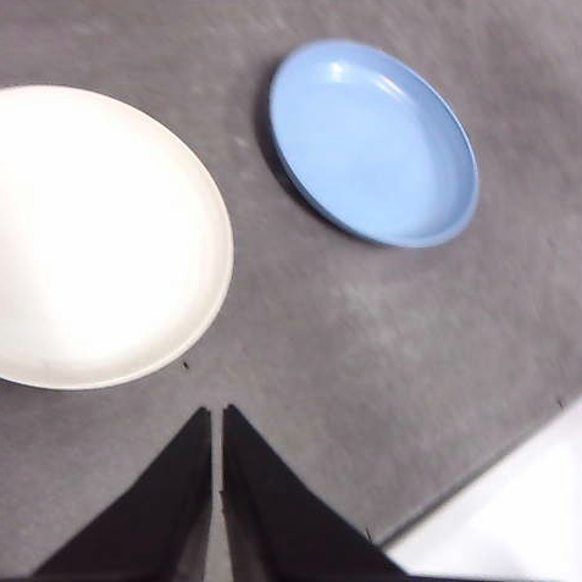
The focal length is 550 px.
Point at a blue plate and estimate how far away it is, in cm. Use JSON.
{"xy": [372, 145], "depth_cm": 48.9}
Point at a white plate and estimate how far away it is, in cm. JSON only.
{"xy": [55, 233], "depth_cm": 34.8}
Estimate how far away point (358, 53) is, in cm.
50.6
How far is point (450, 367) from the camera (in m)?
0.431
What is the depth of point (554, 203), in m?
0.560
